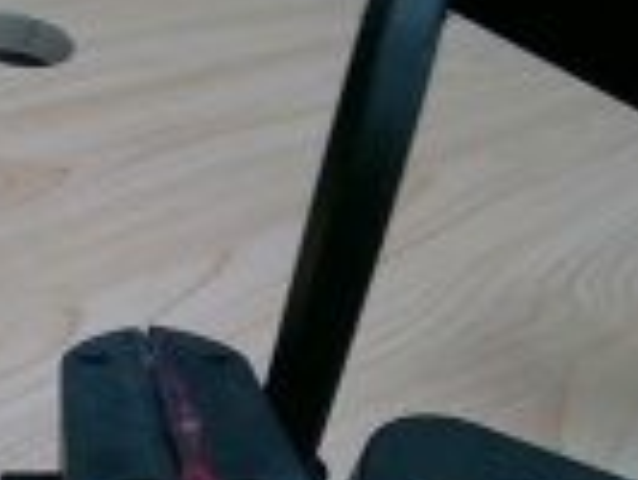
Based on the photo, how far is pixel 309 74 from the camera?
47.9 cm

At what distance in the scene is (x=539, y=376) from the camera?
343mm

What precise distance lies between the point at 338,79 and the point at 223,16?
66mm

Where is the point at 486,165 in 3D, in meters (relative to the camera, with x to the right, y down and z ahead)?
(0.064, -0.028, 0.455)

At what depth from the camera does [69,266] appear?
311mm

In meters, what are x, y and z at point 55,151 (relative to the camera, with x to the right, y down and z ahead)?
(-0.092, -0.032, 0.363)

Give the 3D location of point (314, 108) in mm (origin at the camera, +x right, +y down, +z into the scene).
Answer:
(-4, -54, 453)

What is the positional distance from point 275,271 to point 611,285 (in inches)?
5.03

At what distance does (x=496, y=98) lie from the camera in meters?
0.517

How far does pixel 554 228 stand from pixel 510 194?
22 mm

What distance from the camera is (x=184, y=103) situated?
1.385 ft

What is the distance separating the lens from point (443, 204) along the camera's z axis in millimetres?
418

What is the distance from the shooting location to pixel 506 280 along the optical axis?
0.386 metres

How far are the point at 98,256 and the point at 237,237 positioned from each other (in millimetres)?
52

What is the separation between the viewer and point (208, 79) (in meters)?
0.447

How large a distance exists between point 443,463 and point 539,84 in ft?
1.320

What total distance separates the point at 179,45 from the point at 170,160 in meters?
0.101

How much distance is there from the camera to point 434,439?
0.558 feet
